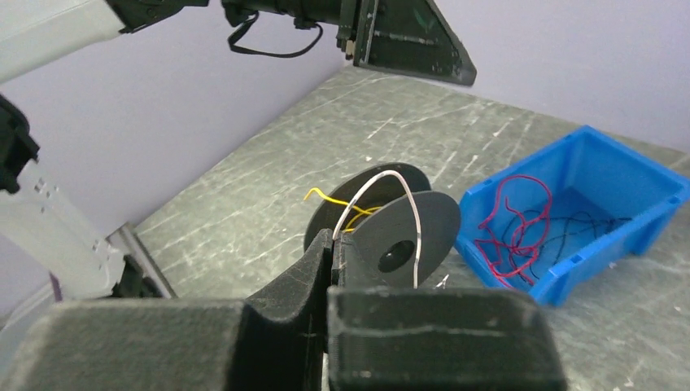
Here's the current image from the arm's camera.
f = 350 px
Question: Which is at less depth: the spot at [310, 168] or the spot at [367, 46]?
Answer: The spot at [367, 46]

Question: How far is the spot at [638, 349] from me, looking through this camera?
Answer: 39.9 cm

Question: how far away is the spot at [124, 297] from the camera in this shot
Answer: 49.0 cm

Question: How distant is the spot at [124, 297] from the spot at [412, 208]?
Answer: 41.9 cm

